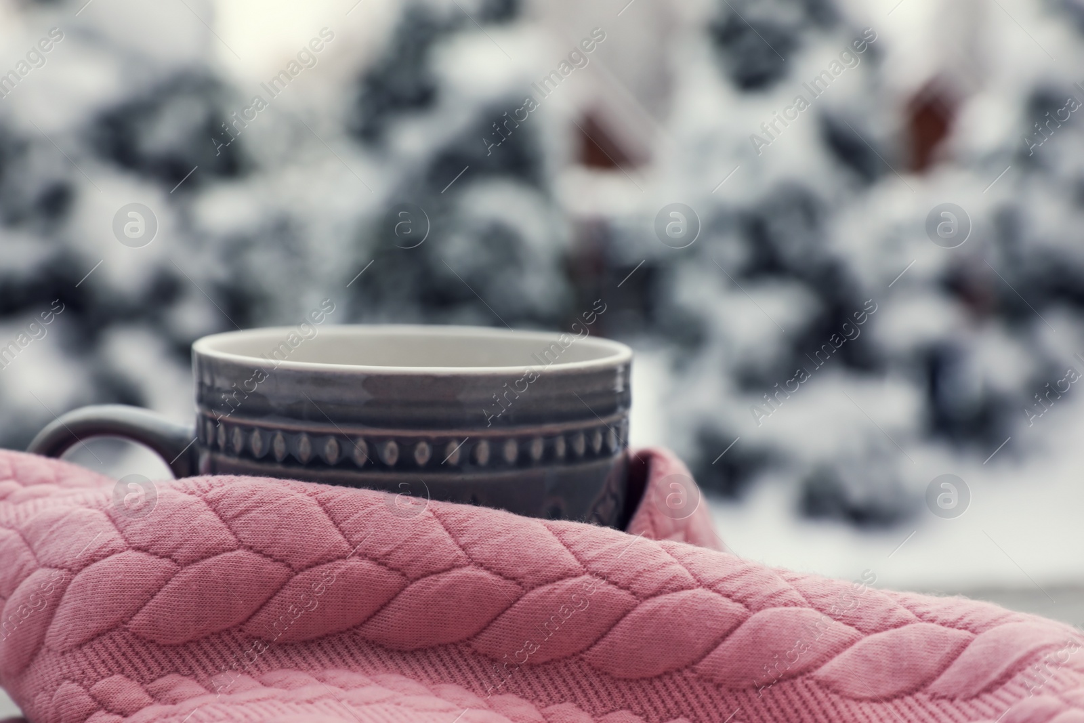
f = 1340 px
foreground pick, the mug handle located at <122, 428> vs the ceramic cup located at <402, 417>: ceramic cup
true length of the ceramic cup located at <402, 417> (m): 0.130
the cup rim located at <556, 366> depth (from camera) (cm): 30.5
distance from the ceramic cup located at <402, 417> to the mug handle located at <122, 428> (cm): 8.9
